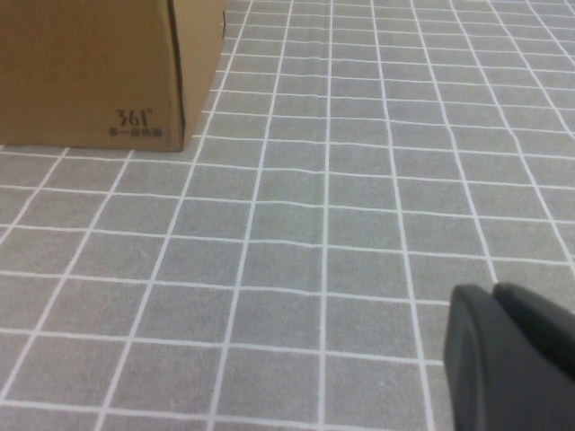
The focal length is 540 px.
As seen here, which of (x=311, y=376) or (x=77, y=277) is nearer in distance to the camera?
(x=311, y=376)

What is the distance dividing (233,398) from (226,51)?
388 millimetres

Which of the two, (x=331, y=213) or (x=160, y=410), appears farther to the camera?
(x=331, y=213)

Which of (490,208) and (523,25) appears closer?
(490,208)

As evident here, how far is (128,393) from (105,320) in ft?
0.156

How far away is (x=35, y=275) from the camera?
12.01 inches

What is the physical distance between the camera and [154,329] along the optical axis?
0.279 m

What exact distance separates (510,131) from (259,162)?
8.21 inches

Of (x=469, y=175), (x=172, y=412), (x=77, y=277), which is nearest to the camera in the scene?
(x=172, y=412)

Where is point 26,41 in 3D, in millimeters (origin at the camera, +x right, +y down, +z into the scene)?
(-163, -116, 352)

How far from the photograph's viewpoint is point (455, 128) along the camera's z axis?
0.442m

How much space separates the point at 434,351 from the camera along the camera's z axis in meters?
0.273

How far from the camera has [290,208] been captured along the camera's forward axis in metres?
0.357

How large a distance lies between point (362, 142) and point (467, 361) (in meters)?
0.333

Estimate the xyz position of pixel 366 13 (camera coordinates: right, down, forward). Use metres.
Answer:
(0.101, -0.243, 0.635)

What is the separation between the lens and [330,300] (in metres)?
0.297

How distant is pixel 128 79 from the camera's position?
14.41 inches

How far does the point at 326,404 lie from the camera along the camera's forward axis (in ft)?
0.817

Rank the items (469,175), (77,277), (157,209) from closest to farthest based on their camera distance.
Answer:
(77,277), (157,209), (469,175)

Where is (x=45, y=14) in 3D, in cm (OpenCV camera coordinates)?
(-14.6, -12.9, 34.0)

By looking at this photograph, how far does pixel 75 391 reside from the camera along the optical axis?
25.1 centimetres

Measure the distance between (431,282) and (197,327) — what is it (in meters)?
0.134

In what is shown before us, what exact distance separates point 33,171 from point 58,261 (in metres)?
0.100
